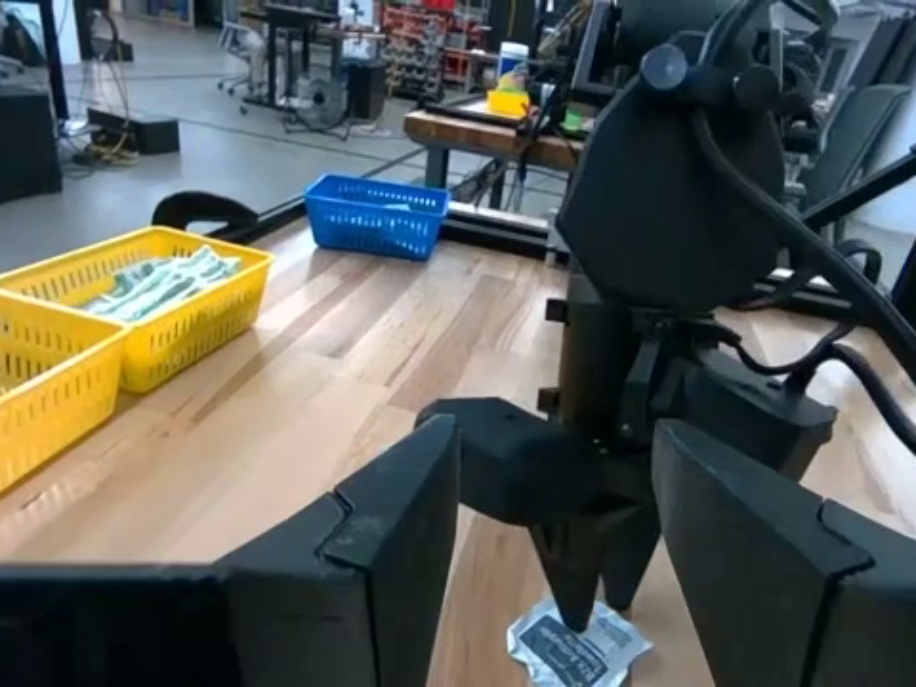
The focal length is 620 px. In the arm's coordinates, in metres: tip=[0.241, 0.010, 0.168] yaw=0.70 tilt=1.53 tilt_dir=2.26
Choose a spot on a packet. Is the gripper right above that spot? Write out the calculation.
Packet: at (569, 645)
Spot straight below the gripper: below the image
Gap right in the image ≈ 0.045 m
Gap up in the image ≈ 0.110 m
Image right, in the arm's axes = (cos(yaw), sin(yaw)) = (cos(0.70), sin(0.70)) = (0.765, 0.644)
Image up, in the arm's axes = (-sin(yaw), cos(yaw)) = (-0.644, 0.765)
Move = gap right × image right + gap up × image up = 0.045 × (0.765, 0.644) + 0.110 × (-0.644, 0.765) = (-0.036, 0.113) m
New position = tip + move = (0.241, 0.010) + (-0.036, 0.113) = (0.205, 0.123) m
Length of the move = √((-0.036)² + 0.113²) = 0.119 m
Lined up (within 0.02 m)? 0.119 ≥ 0.02, so no
